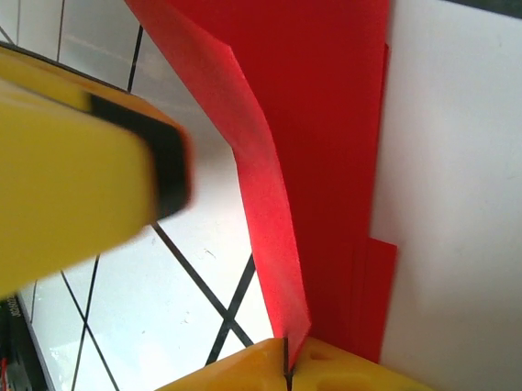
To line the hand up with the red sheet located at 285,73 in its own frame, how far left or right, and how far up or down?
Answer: left: 0.1 in and up: 2.6 in
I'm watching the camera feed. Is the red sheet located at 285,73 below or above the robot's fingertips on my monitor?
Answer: above
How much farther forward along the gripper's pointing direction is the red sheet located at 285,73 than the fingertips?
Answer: 0.6 in
